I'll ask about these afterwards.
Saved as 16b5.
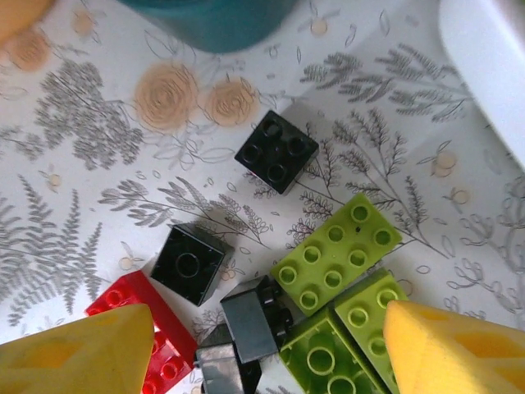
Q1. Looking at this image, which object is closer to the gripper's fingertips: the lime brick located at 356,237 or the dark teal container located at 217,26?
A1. lime brick

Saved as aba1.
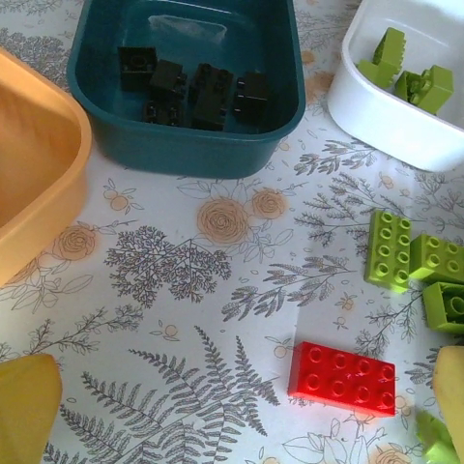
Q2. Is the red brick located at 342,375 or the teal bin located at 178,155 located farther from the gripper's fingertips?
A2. teal bin

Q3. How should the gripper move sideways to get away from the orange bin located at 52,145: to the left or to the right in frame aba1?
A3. right

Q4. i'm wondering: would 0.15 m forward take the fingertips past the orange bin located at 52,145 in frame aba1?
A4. No.

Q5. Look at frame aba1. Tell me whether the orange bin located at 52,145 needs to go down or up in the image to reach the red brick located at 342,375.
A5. down

